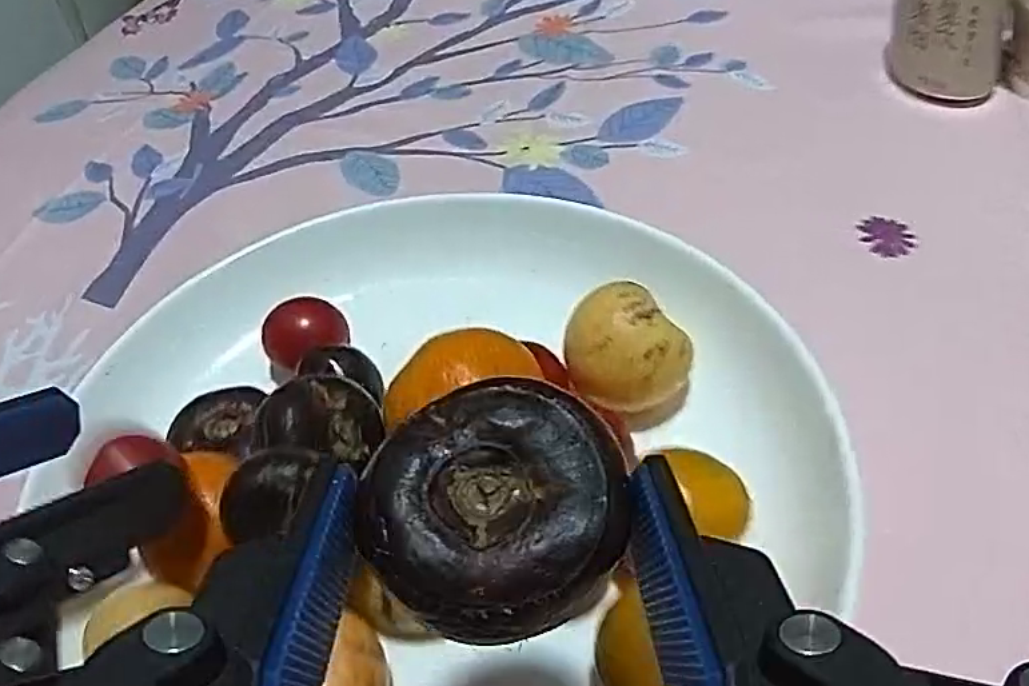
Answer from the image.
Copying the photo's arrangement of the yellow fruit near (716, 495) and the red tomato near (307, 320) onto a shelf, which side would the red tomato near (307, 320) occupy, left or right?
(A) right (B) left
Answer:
(B) left
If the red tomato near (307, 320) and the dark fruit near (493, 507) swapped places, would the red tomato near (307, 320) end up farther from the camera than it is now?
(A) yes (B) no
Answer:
(B) no
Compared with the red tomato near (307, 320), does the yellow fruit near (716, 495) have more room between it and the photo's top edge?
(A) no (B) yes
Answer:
(B) yes
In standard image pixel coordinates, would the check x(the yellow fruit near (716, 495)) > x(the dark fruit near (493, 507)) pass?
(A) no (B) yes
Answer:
(B) yes
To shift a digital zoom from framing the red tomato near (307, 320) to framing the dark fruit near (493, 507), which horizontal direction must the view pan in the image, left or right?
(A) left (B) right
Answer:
(B) right
